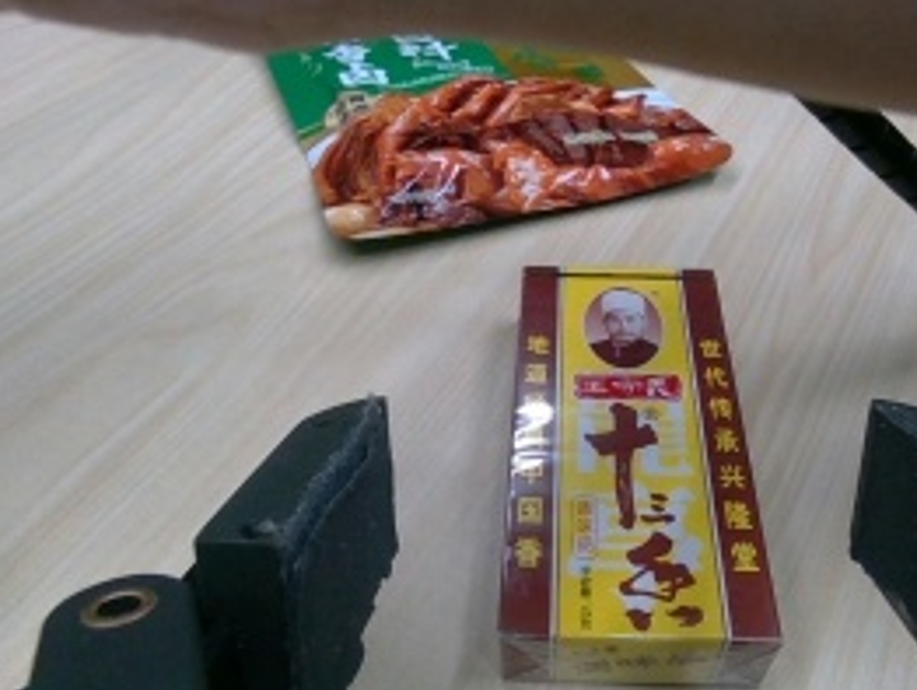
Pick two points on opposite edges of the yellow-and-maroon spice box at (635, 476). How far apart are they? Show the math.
Actual size ≈ 5.6 cm
Endpoints: (511, 473), (749, 479)
Apparent size = √((749 - 511)² + (479 - 473)²) = 238 px
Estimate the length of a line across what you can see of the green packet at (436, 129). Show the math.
Actual size ≈ 15.9 cm
Endpoints: (301, 149), (665, 97)
Apparent size = √((665 - 301)² + (149 - 97)²) = 368 px
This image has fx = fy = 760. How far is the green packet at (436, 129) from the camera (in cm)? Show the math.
Distance from the camera = focal length × actual size / apparent size = 760 × 15.9 / 368 = 32.8 cm
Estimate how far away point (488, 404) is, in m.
0.227
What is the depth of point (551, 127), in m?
0.310
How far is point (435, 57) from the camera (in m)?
0.352
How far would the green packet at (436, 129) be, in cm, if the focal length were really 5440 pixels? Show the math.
Distance from the camera = focal length × actual size / apparent size = 5440 × 15.9 / 368 = 235.0 cm
